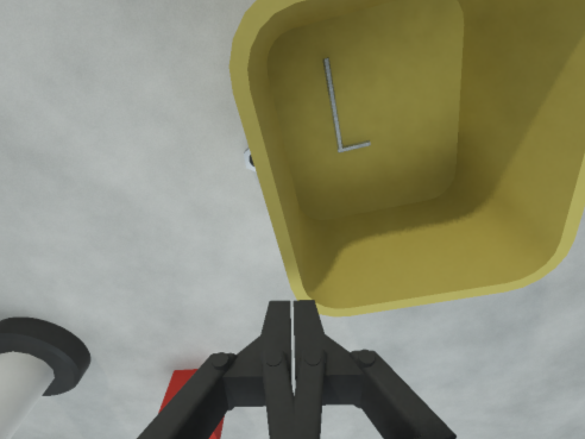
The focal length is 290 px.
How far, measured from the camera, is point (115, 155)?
182 mm

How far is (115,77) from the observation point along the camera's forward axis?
0.161 metres

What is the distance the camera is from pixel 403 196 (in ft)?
0.642

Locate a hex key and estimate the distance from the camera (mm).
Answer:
[335, 112], 165 mm

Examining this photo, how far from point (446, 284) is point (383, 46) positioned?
0.408 feet

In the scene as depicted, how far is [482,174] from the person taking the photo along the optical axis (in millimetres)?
159

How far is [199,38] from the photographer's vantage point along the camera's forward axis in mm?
152

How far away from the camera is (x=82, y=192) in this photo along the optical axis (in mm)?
195

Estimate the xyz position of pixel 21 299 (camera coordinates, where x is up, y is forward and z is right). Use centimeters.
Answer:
(-6.7, 24.3, -23.0)

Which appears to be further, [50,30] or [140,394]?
[140,394]

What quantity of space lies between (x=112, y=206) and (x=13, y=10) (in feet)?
0.373

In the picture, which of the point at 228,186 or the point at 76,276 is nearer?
the point at 228,186

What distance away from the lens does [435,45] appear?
0.152 m

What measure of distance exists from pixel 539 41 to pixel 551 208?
0.063m

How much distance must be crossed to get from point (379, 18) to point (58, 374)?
372mm

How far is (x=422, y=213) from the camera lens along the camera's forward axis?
185 mm

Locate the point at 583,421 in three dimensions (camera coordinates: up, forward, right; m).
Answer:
(-0.237, 0.346, 0.341)

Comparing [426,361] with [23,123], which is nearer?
[23,123]

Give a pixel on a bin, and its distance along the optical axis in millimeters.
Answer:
(435, 129), 173 millimeters
